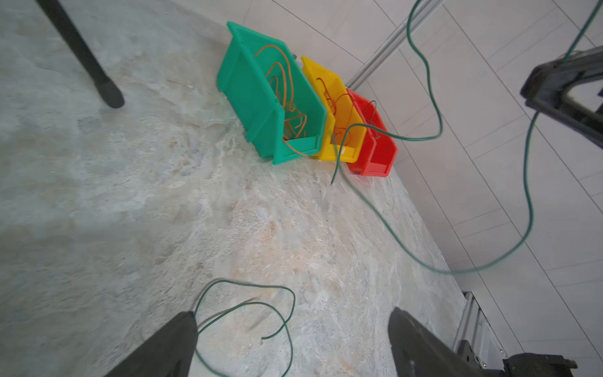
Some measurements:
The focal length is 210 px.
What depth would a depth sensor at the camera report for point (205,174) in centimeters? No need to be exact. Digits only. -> 25
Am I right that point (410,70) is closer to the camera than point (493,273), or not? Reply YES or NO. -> NO
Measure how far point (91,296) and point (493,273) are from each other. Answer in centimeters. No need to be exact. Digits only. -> 81
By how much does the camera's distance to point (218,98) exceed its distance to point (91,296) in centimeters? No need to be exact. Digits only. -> 18
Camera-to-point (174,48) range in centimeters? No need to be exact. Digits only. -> 31
